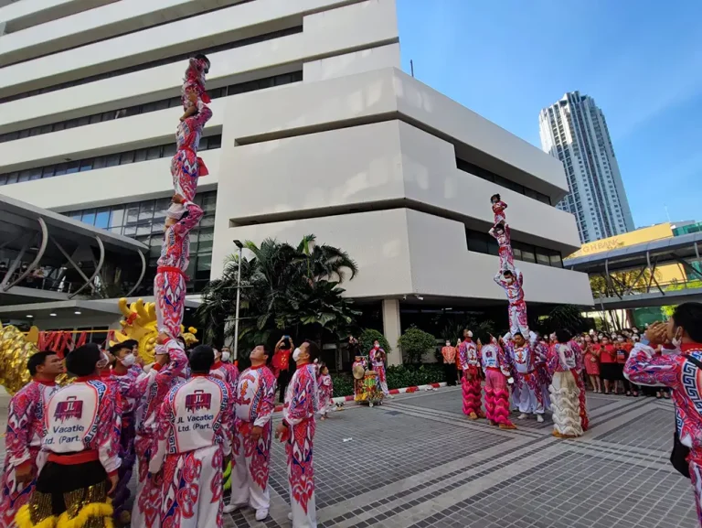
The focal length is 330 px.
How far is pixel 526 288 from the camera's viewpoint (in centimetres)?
1803

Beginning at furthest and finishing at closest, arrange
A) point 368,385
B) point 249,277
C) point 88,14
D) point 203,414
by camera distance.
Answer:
point 88,14, point 249,277, point 368,385, point 203,414

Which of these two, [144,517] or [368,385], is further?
[368,385]

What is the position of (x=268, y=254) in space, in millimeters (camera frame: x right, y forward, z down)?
(-3198, 12828, -353)

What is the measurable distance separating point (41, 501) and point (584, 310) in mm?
27835

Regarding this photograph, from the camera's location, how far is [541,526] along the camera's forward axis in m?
3.01

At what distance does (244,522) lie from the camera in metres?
3.27

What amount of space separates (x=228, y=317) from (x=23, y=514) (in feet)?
35.2

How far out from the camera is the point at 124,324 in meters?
5.52

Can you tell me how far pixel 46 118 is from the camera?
23422 millimetres

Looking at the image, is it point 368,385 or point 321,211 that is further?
point 321,211

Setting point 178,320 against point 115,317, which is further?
point 115,317

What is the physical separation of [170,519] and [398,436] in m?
4.52

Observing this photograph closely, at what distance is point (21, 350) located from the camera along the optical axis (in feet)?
14.4

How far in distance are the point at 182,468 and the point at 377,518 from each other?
196cm

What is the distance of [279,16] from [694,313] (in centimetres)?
2639

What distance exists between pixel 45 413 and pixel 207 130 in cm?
2115

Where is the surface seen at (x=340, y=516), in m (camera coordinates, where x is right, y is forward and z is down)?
(-0.10, 3.30, 2.51)

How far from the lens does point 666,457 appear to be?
4.50 m

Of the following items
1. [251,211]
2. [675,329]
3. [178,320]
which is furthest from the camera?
[251,211]

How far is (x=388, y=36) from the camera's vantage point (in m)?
19.6

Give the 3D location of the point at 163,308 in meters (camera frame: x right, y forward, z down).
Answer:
(-1.83, 3.24, 0.44)

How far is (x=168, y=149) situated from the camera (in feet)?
68.4
